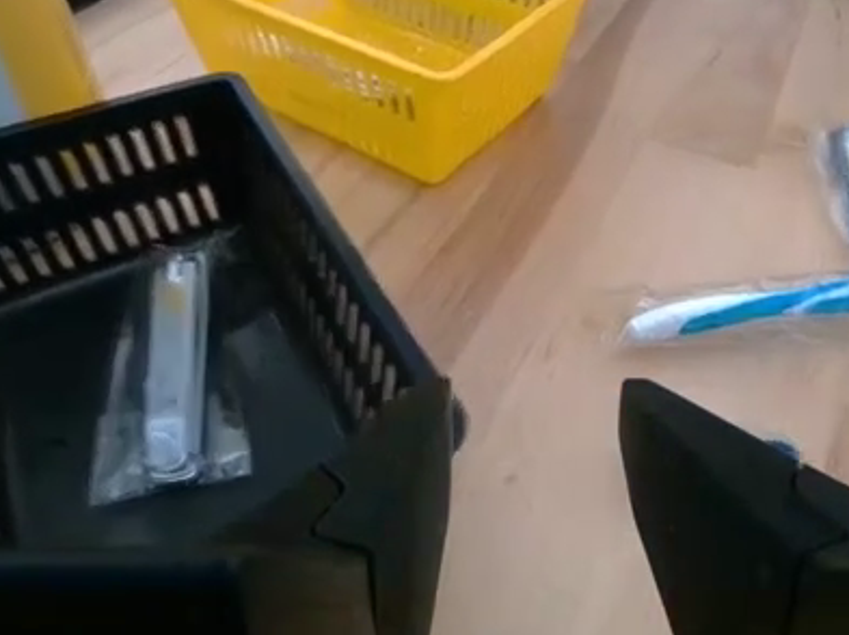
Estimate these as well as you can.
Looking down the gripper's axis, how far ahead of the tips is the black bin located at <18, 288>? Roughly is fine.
11 centimeters.
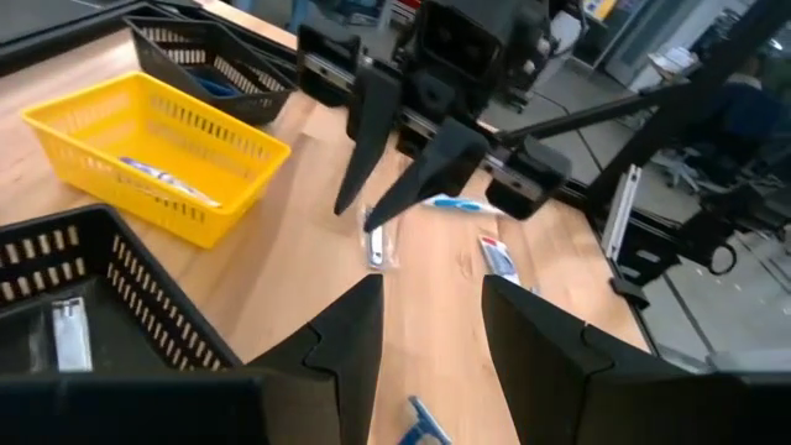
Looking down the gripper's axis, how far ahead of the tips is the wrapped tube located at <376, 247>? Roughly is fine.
27 centimeters.
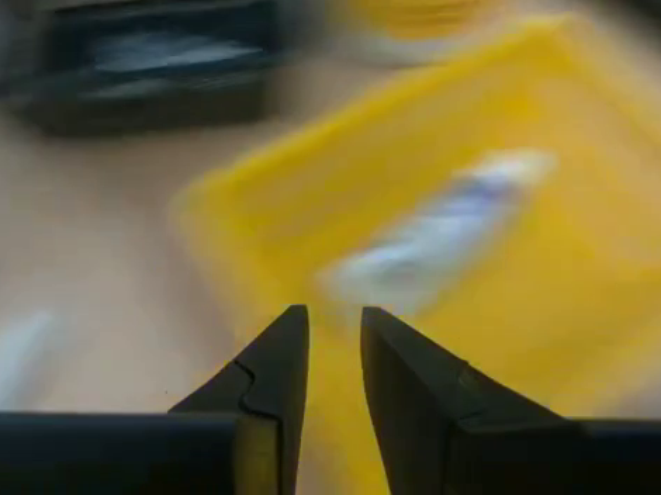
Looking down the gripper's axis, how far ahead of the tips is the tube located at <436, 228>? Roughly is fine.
7 centimeters.
